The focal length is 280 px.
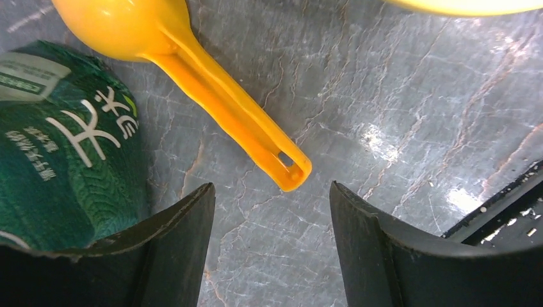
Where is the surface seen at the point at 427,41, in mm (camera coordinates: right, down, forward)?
(83, -62, 151)

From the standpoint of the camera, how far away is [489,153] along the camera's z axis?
6.74 inches

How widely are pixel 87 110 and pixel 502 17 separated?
0.737ft

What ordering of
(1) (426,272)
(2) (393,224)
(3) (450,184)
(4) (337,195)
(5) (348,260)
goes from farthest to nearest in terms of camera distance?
(3) (450,184) > (4) (337,195) > (5) (348,260) > (2) (393,224) > (1) (426,272)

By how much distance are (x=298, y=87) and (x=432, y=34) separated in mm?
79

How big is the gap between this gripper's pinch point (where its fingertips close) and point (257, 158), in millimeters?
25

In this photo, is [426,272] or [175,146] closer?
[426,272]

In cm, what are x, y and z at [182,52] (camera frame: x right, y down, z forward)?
(-5.3, -5.8, 15.6)

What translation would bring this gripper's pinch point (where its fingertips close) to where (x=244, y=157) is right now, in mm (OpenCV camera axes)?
(-21, -16, 51)

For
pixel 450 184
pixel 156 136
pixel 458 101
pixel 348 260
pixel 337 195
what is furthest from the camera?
pixel 156 136

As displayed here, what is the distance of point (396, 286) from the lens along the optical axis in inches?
2.70

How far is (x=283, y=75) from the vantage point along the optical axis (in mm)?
171

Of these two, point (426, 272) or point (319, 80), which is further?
point (319, 80)

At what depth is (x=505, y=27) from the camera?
142 mm

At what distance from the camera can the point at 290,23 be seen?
0.158m

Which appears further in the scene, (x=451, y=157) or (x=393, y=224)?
(x=451, y=157)

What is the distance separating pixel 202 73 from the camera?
0.156 m

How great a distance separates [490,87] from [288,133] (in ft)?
0.395

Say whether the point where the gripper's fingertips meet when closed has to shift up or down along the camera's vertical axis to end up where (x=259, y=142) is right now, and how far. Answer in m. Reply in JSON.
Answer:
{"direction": "up", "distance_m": 0.025}

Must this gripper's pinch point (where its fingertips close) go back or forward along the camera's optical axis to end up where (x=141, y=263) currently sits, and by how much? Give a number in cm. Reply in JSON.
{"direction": "back", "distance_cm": 8.1}

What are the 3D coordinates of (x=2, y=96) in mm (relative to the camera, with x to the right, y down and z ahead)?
(-129, -27, 129)

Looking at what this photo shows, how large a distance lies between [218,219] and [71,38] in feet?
0.542

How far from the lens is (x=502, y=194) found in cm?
18.2

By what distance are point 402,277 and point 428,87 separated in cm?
13.2

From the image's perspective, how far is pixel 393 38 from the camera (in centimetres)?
15.3

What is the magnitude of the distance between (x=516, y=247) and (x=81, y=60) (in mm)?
322

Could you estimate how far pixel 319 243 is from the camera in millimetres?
224
